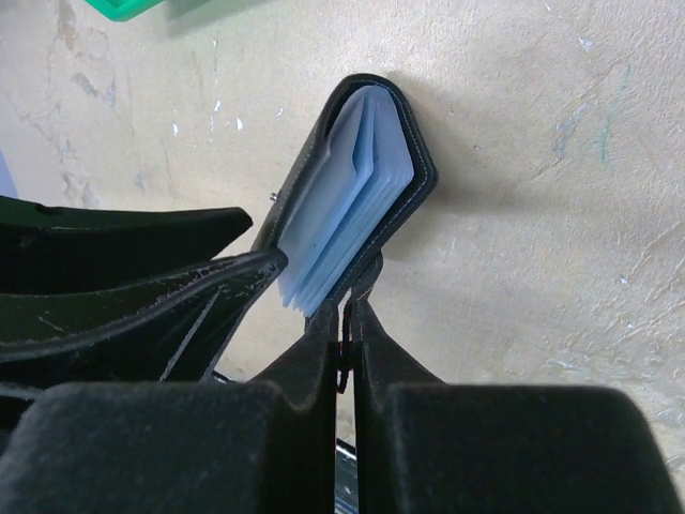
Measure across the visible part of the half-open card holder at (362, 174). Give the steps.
True span ≈ 4.8 cm
Opposite edges: (292, 169), (399, 225)
Span in pixels = √((399 - 292)² + (225 - 169)²) = 121 px
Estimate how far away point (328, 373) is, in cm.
8.5
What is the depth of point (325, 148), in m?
0.16
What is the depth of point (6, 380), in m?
0.10
